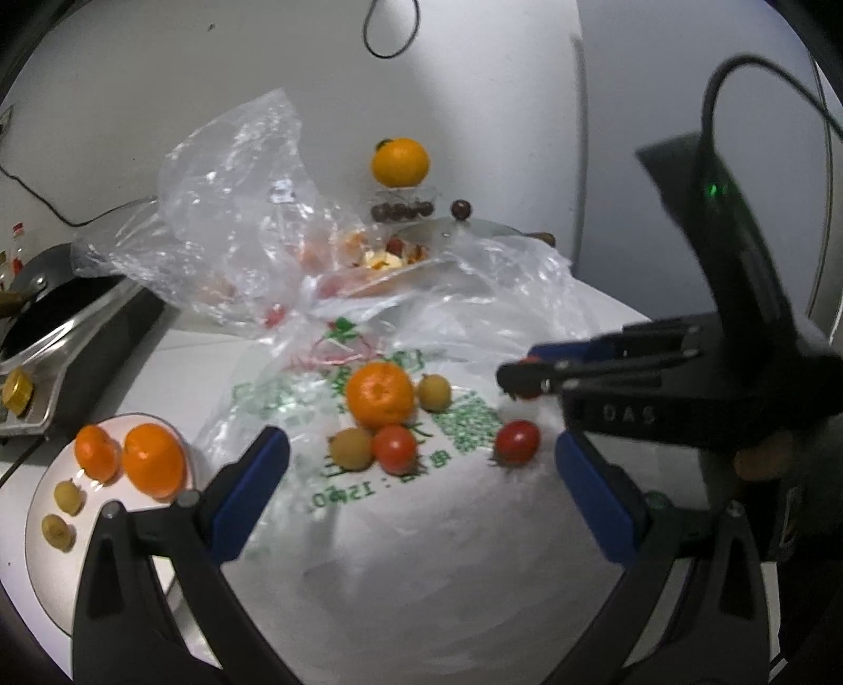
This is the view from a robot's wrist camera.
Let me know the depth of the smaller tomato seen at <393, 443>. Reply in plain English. 16.8 centimeters from the camera.
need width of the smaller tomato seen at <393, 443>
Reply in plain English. That'd be about 2.5 centimeters.
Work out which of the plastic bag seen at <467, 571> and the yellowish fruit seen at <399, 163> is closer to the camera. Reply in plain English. The nearer one is the plastic bag.
